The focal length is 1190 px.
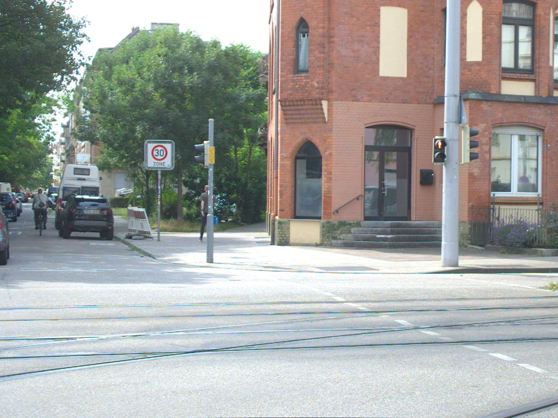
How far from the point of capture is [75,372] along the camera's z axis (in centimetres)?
1003

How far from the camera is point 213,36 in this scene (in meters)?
56.7

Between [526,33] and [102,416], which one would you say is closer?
[102,416]

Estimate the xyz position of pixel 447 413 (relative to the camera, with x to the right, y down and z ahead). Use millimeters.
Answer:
(1179, 1426, 8366)

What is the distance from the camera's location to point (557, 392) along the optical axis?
9.30m

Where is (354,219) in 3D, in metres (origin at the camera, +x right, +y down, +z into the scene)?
(2.20, 0.30, 34.64)

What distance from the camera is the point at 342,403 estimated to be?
341 inches

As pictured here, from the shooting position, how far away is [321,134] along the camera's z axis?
114 ft

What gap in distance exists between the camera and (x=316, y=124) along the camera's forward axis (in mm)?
34970

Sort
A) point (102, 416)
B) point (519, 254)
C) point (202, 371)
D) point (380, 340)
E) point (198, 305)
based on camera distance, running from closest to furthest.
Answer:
point (102, 416), point (202, 371), point (380, 340), point (198, 305), point (519, 254)

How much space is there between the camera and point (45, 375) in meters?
9.80

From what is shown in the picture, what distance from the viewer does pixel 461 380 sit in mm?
9828

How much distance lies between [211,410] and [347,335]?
191 inches

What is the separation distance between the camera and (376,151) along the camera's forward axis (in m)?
40.3

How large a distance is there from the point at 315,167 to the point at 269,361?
28.6 m

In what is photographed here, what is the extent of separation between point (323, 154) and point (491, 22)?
848 cm

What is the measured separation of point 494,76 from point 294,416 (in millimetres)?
27217

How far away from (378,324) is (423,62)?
22.3 m

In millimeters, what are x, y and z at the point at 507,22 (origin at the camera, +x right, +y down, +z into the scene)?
(6527, -5299, 34086)

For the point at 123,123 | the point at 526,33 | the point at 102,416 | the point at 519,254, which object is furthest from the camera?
the point at 123,123

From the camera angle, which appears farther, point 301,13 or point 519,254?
point 301,13

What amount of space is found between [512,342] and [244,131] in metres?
45.7

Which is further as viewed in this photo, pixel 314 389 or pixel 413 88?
pixel 413 88
